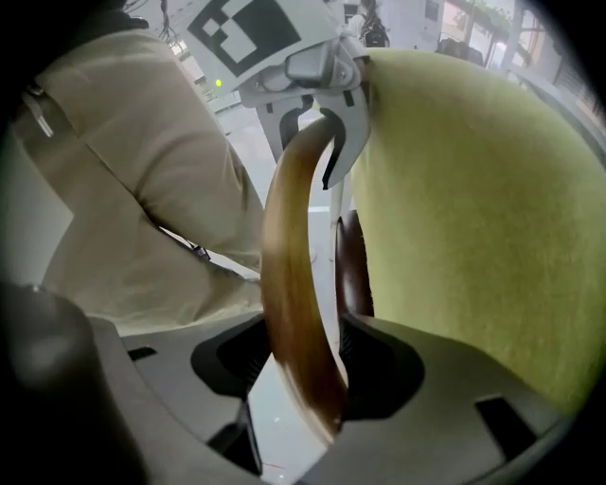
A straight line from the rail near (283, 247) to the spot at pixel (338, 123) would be 4.4 in long.
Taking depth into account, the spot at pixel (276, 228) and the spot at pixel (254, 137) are 86.3 in apart.
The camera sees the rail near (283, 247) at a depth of 3.5 in.
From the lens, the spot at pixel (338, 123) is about 3.9 in away.
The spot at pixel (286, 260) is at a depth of 3.5 in.
